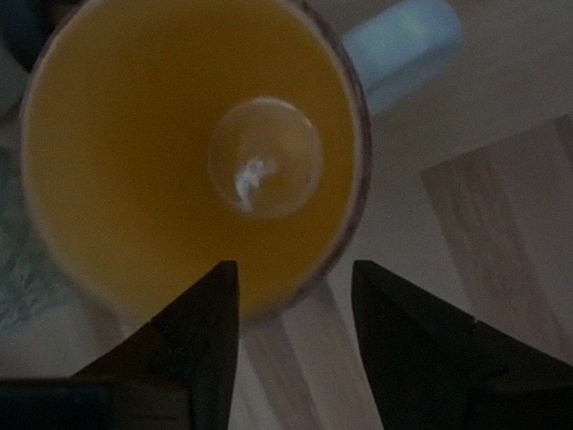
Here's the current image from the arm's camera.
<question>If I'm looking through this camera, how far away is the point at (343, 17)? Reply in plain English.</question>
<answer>Maybe 8.6in.</answer>
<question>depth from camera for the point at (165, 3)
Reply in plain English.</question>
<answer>It's about 4.3in away.</answer>
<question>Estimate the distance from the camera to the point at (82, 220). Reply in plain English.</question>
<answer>Depth: 4.7in.</answer>
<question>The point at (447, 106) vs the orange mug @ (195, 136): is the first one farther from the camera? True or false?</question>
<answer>true</answer>
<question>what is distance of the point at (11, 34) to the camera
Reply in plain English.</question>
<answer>I'd estimate 4.9in.</answer>
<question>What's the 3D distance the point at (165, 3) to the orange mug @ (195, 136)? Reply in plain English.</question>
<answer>It's about 2.1in.</answer>
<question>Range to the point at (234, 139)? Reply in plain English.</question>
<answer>Around 6.4in.</answer>
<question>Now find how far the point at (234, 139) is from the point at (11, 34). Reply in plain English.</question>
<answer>Looks like 2.9in.</answer>
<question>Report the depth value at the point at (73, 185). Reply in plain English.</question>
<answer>The depth is 4.7in.</answer>
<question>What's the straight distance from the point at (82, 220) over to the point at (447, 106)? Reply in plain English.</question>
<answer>roughly 6.4in</answer>
